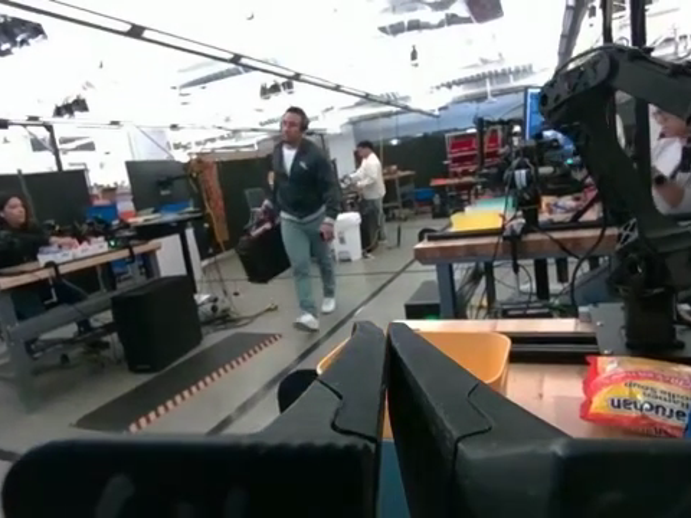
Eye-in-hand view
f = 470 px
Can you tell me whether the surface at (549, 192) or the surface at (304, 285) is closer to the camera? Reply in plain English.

The surface at (549, 192) is nearer the lens.

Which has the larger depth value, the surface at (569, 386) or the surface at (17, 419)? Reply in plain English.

That's the surface at (17, 419).

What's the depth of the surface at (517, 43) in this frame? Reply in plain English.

It's 5.10 meters away.

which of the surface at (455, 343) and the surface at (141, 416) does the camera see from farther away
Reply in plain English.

Looks like the surface at (141, 416).

